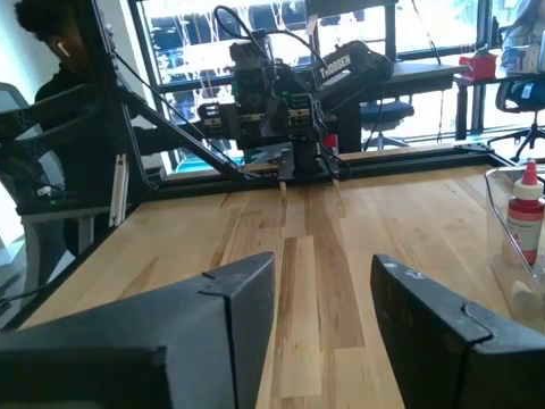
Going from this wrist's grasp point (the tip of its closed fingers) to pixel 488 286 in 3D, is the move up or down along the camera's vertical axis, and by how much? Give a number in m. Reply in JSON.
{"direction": "down", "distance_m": 0.071}

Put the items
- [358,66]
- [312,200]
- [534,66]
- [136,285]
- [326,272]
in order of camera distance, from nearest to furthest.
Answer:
[326,272]
[136,285]
[312,200]
[358,66]
[534,66]

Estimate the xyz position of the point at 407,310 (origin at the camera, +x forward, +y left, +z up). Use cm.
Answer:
(7.8, -2.9, -2.3)

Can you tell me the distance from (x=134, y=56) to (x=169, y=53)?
33.3 cm

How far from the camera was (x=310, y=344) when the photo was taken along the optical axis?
13.96 inches

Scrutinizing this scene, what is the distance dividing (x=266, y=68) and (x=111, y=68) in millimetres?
308

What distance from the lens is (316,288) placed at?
43.6cm

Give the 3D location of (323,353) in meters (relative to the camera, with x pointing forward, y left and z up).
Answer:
(0.341, -0.048, -0.140)

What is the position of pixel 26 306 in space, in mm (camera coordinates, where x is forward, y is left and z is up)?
(488, 316, -131)

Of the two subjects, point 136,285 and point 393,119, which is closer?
point 136,285

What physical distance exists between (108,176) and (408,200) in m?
0.653

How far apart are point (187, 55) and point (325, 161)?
294.6 centimetres

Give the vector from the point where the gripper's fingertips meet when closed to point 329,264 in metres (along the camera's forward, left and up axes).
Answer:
(0.370, -0.059, -0.059)

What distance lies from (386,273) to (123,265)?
53.9cm

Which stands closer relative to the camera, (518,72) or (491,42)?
(518,72)

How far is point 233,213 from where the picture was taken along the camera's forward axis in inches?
26.78

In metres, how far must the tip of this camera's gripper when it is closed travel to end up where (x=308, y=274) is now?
0.363

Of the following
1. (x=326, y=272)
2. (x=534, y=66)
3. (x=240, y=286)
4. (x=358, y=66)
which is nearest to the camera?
(x=240, y=286)

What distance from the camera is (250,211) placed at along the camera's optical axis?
67.4 cm

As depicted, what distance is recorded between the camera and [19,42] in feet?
8.976

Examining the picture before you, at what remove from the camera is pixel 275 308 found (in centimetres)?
41.3

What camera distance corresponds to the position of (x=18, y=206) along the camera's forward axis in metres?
0.823

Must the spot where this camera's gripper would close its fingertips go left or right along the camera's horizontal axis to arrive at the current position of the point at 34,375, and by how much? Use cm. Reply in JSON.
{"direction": "left", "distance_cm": 4.0}

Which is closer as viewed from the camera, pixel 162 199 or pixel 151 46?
pixel 162 199

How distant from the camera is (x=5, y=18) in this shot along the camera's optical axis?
2633 mm

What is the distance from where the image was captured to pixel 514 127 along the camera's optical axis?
3.208 m

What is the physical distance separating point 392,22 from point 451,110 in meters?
2.003
